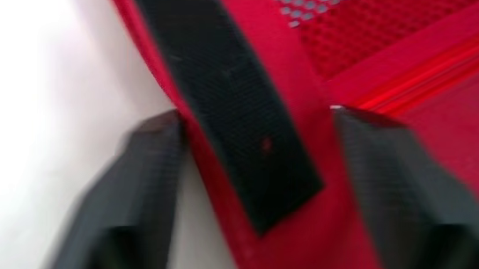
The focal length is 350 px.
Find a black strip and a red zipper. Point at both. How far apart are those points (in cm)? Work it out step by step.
Black strip: pixel (222, 80), depth ≈ 9.0 cm
Red zipper: pixel (454, 65), depth ≈ 10.9 cm
Gap across the image ≈ 7.4 cm
Depth gap = 10.9 - 9.0 = 1.9 cm
Total distance = sqrt(gap across the image^2 + depth gap^2) = sqrt(7.4^2 + 1.9^2) = 7.6 cm
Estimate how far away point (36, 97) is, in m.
0.100
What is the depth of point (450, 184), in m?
0.062
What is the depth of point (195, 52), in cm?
9.1
